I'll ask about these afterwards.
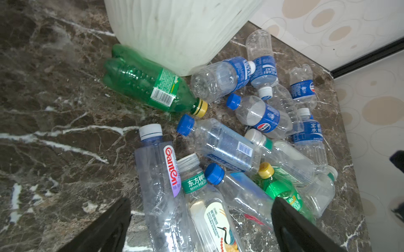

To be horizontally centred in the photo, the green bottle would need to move right.
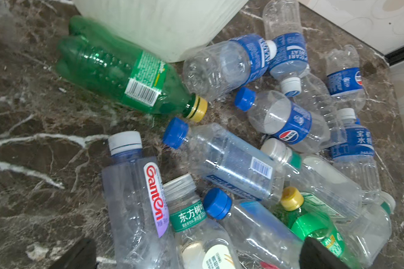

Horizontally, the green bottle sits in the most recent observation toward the left.
